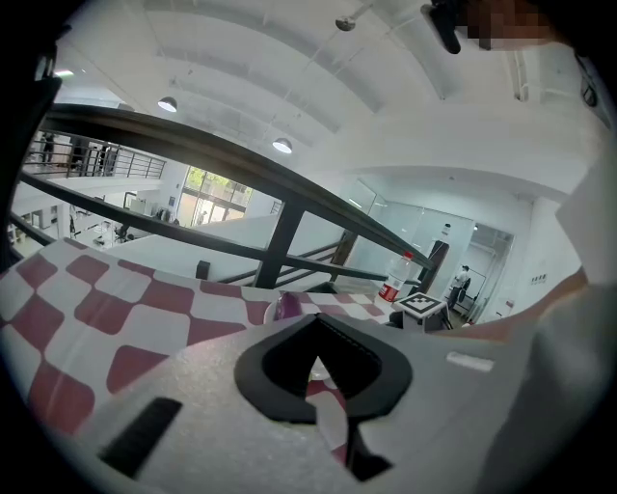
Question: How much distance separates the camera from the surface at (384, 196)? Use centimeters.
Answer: 427 cm

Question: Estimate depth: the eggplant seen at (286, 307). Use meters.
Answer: 0.25 m

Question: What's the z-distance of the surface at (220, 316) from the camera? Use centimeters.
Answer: 21 cm

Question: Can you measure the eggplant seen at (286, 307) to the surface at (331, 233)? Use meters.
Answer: 2.31 m

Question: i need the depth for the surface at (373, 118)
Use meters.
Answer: 2.54 m

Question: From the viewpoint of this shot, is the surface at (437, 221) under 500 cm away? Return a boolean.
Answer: True

